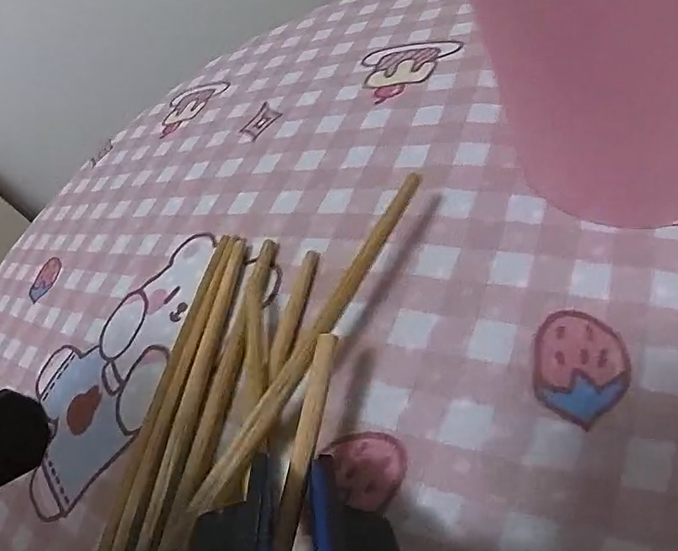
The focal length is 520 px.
- Find the real distance, not the image one, between the point at [440, 128] and the point at [92, 163]. Measure in mm.
- About 256 millimeters
- Could you estimate how far the point at [440, 128] is from the camera? Measure in mm.
- About 197 millimeters
- From where this photo was taken, how far away is the point at [92, 163]? Measure in mm.
- About 336 millimeters
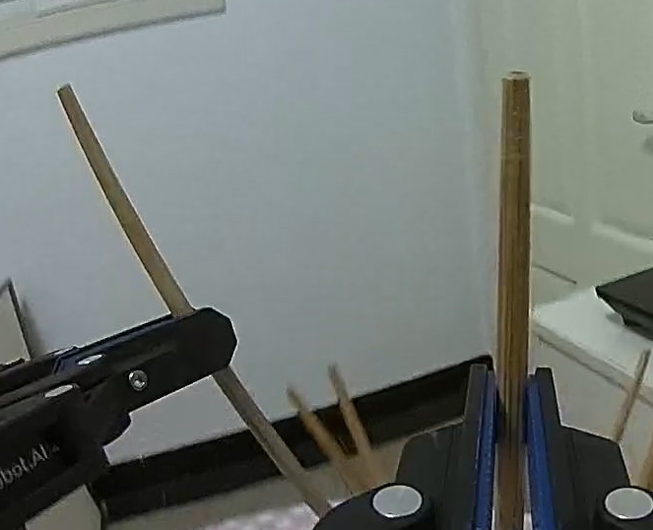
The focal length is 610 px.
- Find the real distance, not the image one, between the point at [5, 51] and the point at [206, 56]. Measure in mm.
- About 572 millimeters
- Could you estimate how far the point at [32, 159] is from the camera? Measure in mm.
- About 1483 millimeters
- From where this photo was taken, how far away is the point at [132, 488]? Measure in mm.
- About 1750 millimeters
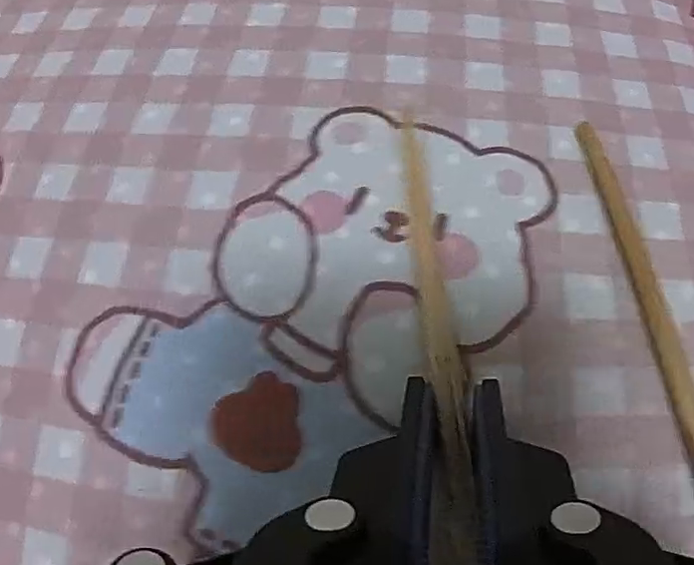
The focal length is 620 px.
- Find the real distance, not the image one, between the point at [536, 543] and the point at [442, 389]. Measure in mm.
- About 56 millimeters
- Could you estimate how far the point at [14, 35] is from the camera? Measure in mm.
- About 193 millimeters
- From where this photo was taken, how far away is the point at [536, 543]? Measure in mm.
- About 76 millimeters
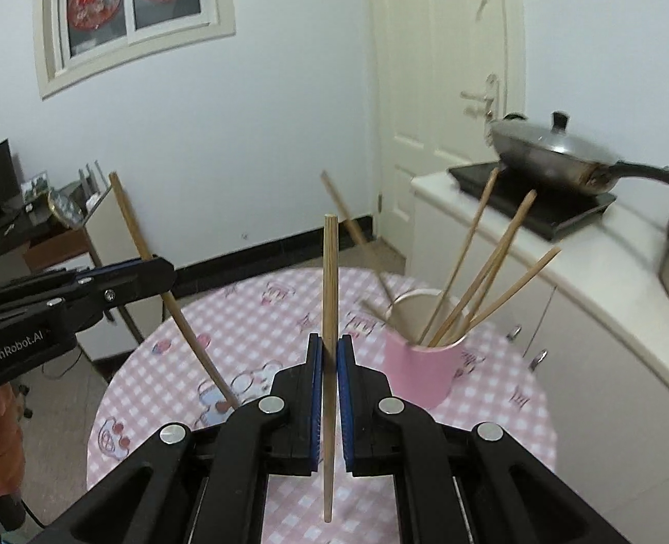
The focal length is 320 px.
- Find the real distance, not the image one, between the point at [471, 265] and the point at [497, 218]. Measure in mm.
- About 101 millimeters
- Could you estimate how far the point at [471, 265] is from the camera? Measure in mm.
- About 559 millimeters
- From where this photo was taken, how far away is the point at [265, 245]? Measure in mm.
- About 1812 millimeters
